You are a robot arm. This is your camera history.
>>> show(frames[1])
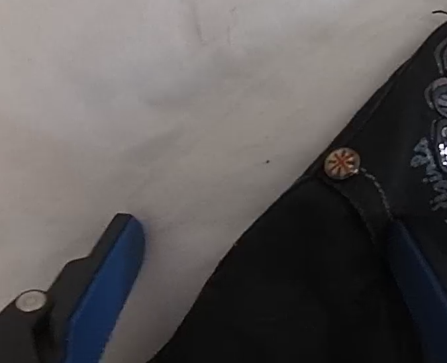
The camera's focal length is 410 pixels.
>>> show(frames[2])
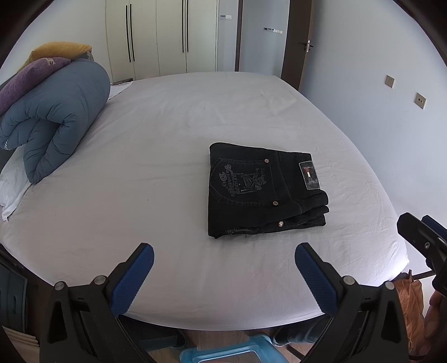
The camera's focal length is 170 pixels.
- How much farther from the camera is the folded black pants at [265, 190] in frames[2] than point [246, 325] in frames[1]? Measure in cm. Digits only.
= 25.7
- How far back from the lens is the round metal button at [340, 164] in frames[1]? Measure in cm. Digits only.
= 11.7
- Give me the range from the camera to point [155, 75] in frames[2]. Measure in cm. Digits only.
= 191.0
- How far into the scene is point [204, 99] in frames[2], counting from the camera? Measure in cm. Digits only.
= 78.7
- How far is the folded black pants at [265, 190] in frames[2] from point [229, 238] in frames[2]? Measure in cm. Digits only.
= 13.1
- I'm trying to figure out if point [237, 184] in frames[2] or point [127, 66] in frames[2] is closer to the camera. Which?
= point [237, 184] in frames[2]
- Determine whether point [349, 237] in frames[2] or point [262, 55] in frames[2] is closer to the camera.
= point [349, 237] in frames[2]
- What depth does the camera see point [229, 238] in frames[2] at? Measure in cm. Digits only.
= 32.8
